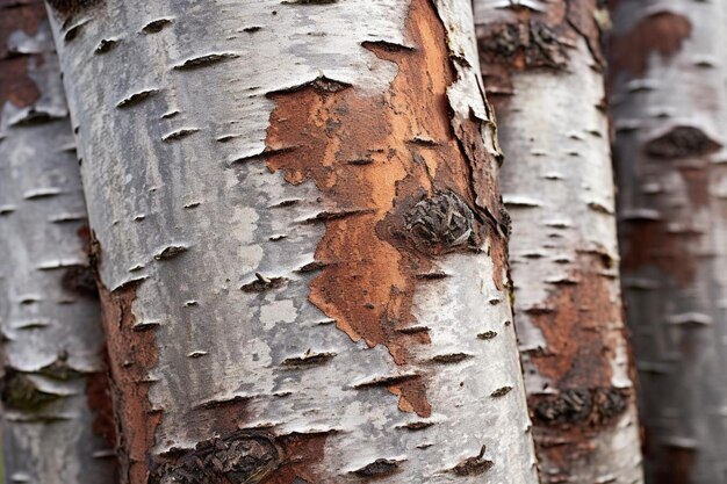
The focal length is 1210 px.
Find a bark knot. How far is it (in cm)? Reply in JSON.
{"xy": [441, 224], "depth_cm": 55.2}
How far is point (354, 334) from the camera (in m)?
0.542
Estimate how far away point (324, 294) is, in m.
0.542
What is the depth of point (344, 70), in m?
0.554
